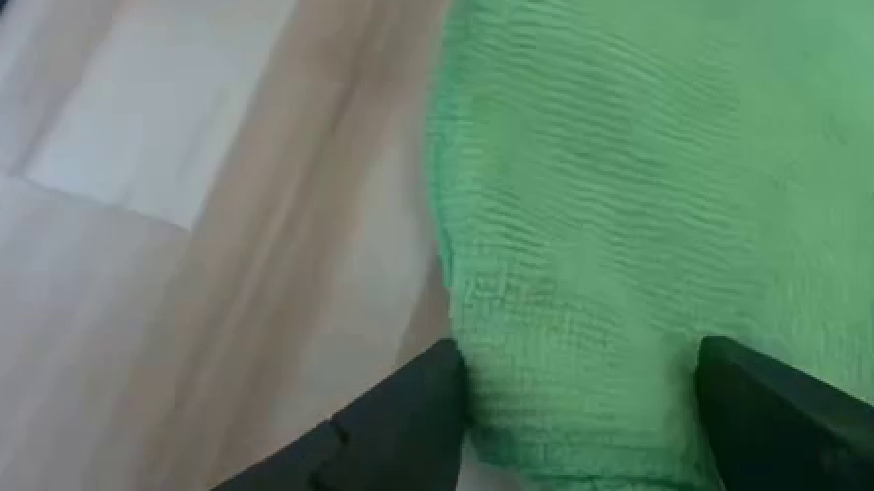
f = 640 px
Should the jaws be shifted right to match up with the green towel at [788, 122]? yes
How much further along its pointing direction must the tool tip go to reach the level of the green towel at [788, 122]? 0.035 meters in the pointing direction.
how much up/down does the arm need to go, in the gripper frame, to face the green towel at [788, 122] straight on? Approximately 0.035 meters up.
